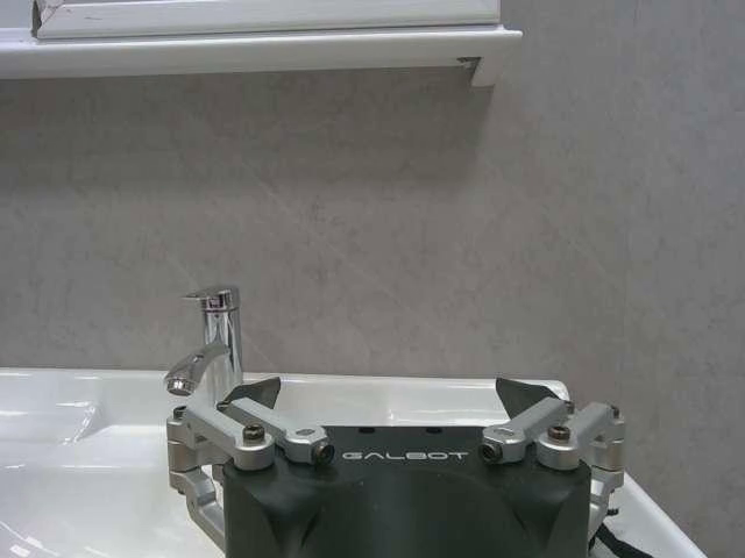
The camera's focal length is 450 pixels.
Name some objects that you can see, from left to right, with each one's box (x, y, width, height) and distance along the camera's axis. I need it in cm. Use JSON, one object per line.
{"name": "white ceramic sink", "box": [0, 369, 704, 189], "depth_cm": 51.7}
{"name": "white wall cabinet", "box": [0, 0, 522, 85], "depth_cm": 47.2}
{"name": "chrome faucet", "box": [164, 286, 78, 119], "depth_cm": 50.6}

